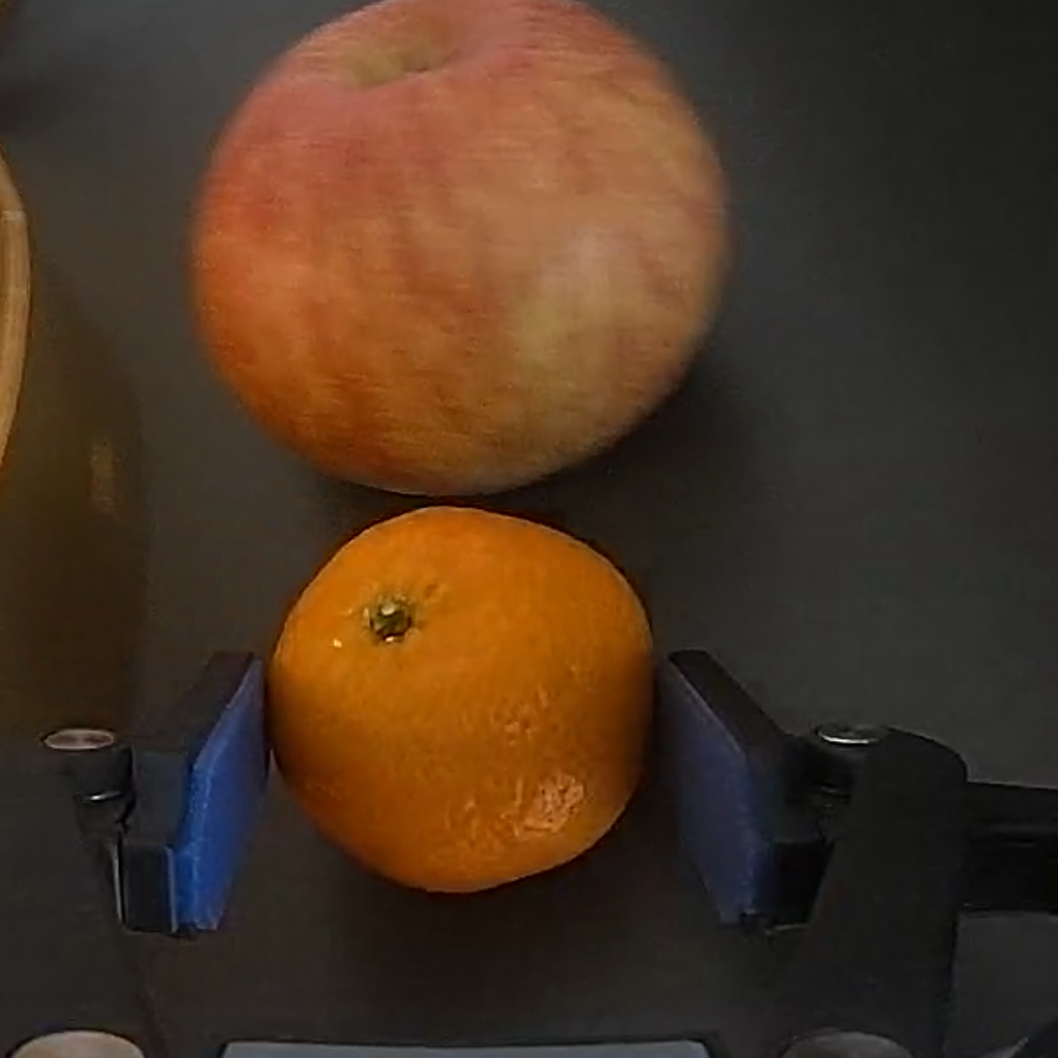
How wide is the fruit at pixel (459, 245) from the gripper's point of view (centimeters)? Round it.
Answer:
8
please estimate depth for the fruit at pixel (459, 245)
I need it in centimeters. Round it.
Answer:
17
